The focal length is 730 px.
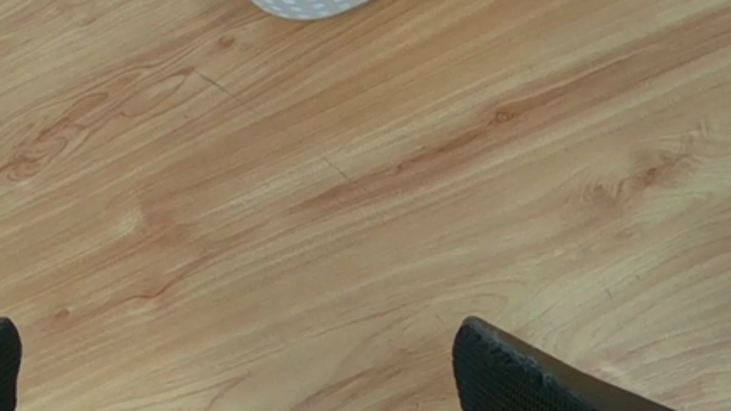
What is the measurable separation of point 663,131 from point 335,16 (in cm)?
17.2

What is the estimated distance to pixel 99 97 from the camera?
427 millimetres

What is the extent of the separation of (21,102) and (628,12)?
0.35 metres

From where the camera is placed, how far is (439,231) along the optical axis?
0.37m

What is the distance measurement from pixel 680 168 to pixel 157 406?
10.95 inches

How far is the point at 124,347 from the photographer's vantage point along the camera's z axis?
386 mm

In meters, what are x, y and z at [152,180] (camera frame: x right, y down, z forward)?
(-0.122, -0.014, 0.406)

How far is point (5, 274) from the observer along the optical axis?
1.355 ft

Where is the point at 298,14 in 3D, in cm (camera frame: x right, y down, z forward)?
(-3.6, -9.9, 38.1)

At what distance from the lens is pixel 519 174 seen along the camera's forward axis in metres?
0.37

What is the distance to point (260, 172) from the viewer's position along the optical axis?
0.39 metres

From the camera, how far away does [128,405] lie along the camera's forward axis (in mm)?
378

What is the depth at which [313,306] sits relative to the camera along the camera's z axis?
1.218 ft

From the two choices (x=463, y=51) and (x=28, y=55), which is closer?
(x=463, y=51)

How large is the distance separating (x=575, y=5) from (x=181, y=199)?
0.735 ft

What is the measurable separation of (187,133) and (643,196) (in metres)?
0.23

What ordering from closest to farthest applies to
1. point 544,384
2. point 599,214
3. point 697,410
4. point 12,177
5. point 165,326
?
point 544,384 → point 697,410 → point 599,214 → point 165,326 → point 12,177

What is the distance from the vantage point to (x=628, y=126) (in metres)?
0.36

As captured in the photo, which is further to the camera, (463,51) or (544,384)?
(463,51)

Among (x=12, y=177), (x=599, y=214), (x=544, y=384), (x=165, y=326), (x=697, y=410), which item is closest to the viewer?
(x=544, y=384)

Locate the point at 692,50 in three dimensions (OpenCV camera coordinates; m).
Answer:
(0.146, -0.070, 0.364)

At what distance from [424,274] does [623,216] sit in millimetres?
92

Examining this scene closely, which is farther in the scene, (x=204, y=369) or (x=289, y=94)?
(x=289, y=94)
